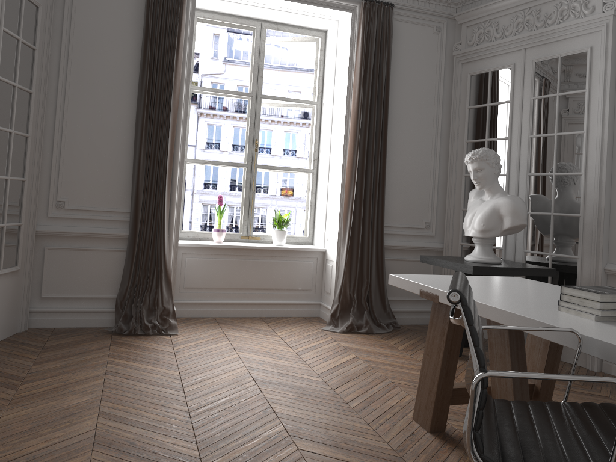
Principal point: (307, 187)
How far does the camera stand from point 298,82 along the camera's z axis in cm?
859

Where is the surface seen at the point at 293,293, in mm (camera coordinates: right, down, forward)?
(-141, 1052, 5305)

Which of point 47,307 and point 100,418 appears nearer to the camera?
point 100,418

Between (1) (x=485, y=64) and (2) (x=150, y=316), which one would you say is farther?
(1) (x=485, y=64)

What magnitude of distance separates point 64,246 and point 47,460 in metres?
2.43

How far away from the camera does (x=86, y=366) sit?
338 cm

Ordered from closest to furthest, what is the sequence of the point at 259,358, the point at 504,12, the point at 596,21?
the point at 259,358, the point at 596,21, the point at 504,12

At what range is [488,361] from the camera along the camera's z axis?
4.10 meters

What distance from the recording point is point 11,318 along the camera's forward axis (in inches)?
156

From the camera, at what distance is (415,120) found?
5353mm

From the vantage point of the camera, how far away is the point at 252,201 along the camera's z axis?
5.48 meters

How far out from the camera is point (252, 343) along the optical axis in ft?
13.8

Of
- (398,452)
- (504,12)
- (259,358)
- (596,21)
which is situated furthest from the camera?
(504,12)

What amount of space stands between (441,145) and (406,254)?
3.83 ft

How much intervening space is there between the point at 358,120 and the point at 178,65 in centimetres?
170

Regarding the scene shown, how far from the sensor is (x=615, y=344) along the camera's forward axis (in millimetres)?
1618

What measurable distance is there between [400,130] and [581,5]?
187 centimetres

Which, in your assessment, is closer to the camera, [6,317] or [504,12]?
[6,317]

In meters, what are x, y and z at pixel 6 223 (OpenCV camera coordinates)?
(-2.15, 0.25, 3.78)

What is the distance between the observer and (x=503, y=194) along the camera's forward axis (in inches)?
165

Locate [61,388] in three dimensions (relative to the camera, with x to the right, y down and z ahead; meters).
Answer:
(-1.38, 1.13, 2.98)

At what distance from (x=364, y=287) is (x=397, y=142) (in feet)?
4.83

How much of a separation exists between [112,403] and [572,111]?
3952 mm
